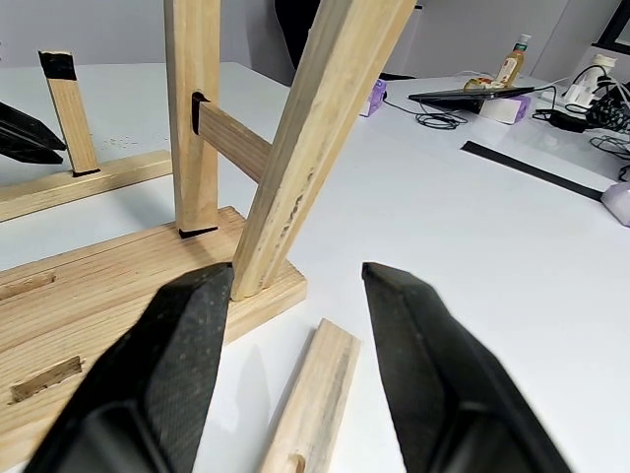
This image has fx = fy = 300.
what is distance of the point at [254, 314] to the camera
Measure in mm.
About 220 mm
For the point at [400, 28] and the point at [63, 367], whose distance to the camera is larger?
The point at [63, 367]
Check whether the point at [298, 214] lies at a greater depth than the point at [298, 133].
Yep
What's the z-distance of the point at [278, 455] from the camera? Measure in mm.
About 154 mm
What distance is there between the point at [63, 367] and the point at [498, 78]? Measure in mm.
About 1190 mm
